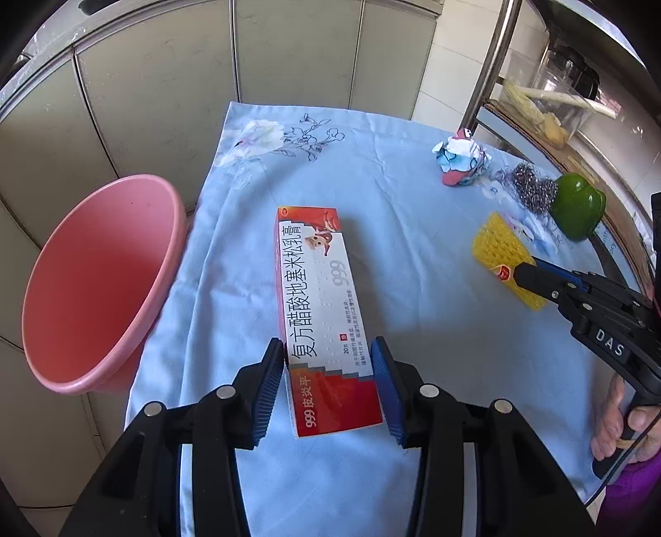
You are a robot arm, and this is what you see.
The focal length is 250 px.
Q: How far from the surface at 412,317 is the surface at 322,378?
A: 8.0 centimeters.
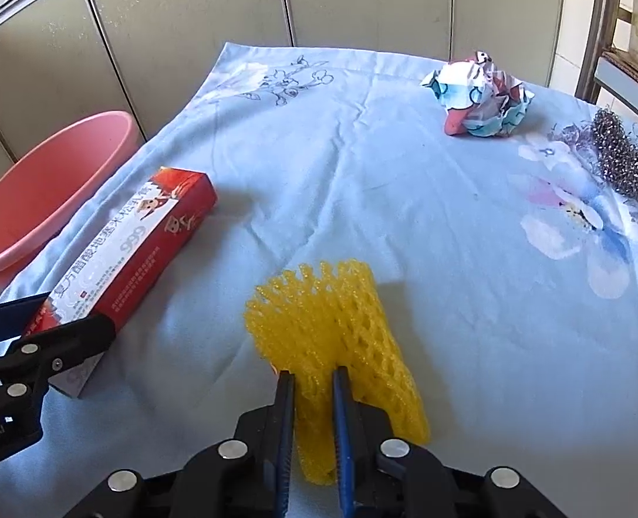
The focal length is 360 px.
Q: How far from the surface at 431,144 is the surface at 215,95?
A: 20.0 centimeters.
